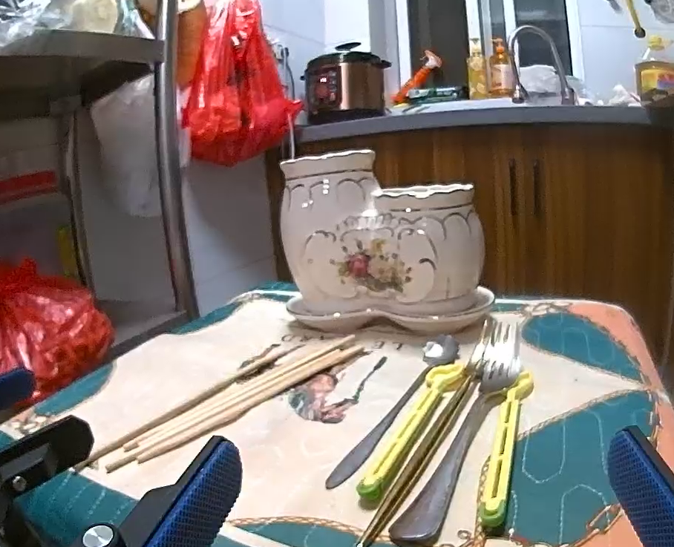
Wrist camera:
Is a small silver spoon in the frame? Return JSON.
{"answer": true}

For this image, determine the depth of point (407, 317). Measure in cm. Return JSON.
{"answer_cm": 35.8}

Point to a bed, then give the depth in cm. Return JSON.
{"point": null, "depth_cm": null}

